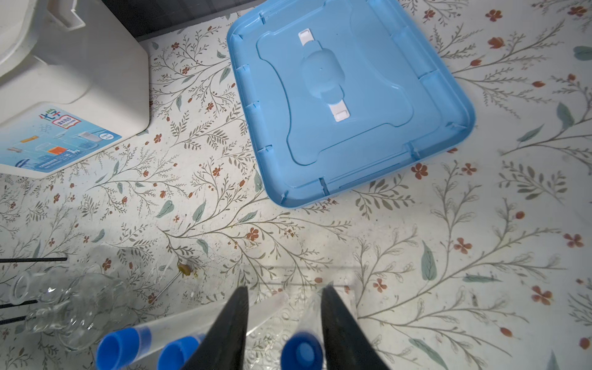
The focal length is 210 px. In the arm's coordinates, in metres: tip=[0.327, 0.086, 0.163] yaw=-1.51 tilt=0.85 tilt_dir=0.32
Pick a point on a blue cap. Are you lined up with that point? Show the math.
Blue cap: pixel (303, 351)
Spot straight below the gripper: (320, 275)
Offset right in the image ≈ 0.011 m (measured parallel to the ground, though from here the point appears left of the landing spot)
Offset up in the image ≈ -0.014 m
Image right, in the arm's axes = (cos(yaw), sin(yaw)) = (cos(-1.51), sin(-1.51)) = (0.061, -0.998)
Image up, in the arm's axes = (-sin(yaw), cos(yaw)) = (0.998, 0.061)
Move = offset right × image right + offset up × image up = 0.011 × (0.061, -0.998) + (-0.014) × (0.998, 0.061) = (-0.013, -0.012) m
Target = tip + move = (0.327, 0.086) + (-0.013, -0.012) = (0.314, 0.074) m
Length of the move = √((-0.013)² + (-0.012)²) = 0.018 m
Lined up (within 0.02 m)? 0.018 < 0.02, so yes
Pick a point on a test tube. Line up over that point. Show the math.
Test tube: pixel (175, 353)
Spot straight below the gripper: (320, 275)
Offset right in the image ≈ -0.045 m
Offset up in the image ≈ -0.020 m
Image right, in the arm's axes = (cos(yaw), sin(yaw)) = (cos(-1.51), sin(-1.51)) = (0.061, -0.998)
Image up, in the arm's axes = (-sin(yaw), cos(yaw)) = (0.998, 0.061)
Move = offset right × image right + offset up × image up = -0.045 × (0.061, -0.998) + (-0.020) × (0.998, 0.061) = (-0.023, 0.044) m
Target = tip + move = (0.327, 0.086) + (-0.023, 0.044) = (0.304, 0.130) m
Length of the move = √((-0.023)² + 0.044²) = 0.050 m
Lined up already (within 0.02 m)? 0.050 ≥ 0.02, so no
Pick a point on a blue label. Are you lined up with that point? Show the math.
Blue label: pixel (48, 137)
Spot straight below the gripper: (320, 275)
Offset right in the image ≈ -0.395 m
Offset up in the image ≈ 0.181 m
Image right, in the arm's axes = (cos(yaw), sin(yaw)) = (cos(-1.51), sin(-1.51)) = (0.061, -0.998)
Image up, in the arm's axes = (-sin(yaw), cos(yaw)) = (0.998, 0.061)
Move = offset right × image right + offset up × image up = -0.395 × (0.061, -0.998) + 0.181 × (0.998, 0.061) = (0.157, 0.405) m
Target = tip + move = (0.327, 0.086) + (0.157, 0.405) = (0.484, 0.491) m
Length of the move = √(0.157² + 0.405²) = 0.434 m
Lined up (within 0.02 m)? 0.434 ≥ 0.02, so no
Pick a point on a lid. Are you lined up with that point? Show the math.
Lid: pixel (356, 103)
Spot straight below the gripper: (320, 275)
Offset right in the image ≈ 0.060 m
Offset up in the image ≈ 0.194 m
Image right, in the arm's axes = (cos(yaw), sin(yaw)) = (cos(-1.51), sin(-1.51)) = (0.061, -0.998)
Image up, in the arm's axes = (-sin(yaw), cos(yaw)) = (0.998, 0.061)
Move = offset right × image right + offset up × image up = 0.060 × (0.061, -0.998) + 0.194 × (0.998, 0.061) = (0.197, -0.048) m
Target = tip + move = (0.327, 0.086) + (0.197, -0.048) = (0.524, 0.038) m
Length of the move = √(0.197² + (-0.048)²) = 0.203 m
Lined up (within 0.02 m)? 0.203 ≥ 0.02, so no
